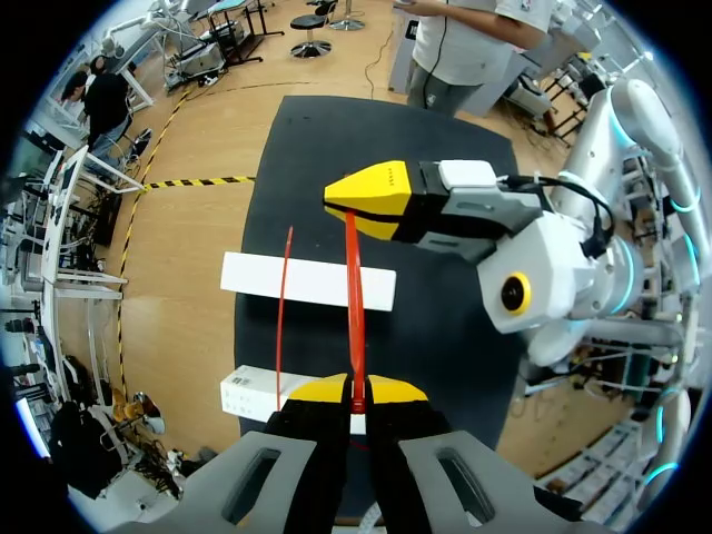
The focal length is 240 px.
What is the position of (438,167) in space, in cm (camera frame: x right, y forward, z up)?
(4.4, 11.9, 6.1)

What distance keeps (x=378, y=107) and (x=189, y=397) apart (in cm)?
180.6

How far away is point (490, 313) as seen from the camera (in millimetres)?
157

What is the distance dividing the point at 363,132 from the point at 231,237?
40.44 inches

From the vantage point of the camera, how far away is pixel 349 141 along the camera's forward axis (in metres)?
0.487

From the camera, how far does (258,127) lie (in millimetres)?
1257

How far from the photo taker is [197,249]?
3.819ft

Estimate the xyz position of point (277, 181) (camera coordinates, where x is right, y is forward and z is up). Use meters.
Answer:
(-0.183, 0.464, 0.204)

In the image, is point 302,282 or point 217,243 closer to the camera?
point 302,282

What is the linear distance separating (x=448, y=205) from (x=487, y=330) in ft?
1.535

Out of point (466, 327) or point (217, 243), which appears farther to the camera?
point (217, 243)

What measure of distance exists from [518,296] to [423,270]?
1.169 ft

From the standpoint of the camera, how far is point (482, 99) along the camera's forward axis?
1247mm

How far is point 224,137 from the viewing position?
1.230m

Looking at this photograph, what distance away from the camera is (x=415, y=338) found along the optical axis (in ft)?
1.525

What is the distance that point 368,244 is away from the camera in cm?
47.2

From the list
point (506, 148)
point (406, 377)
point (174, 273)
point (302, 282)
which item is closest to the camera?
point (302, 282)
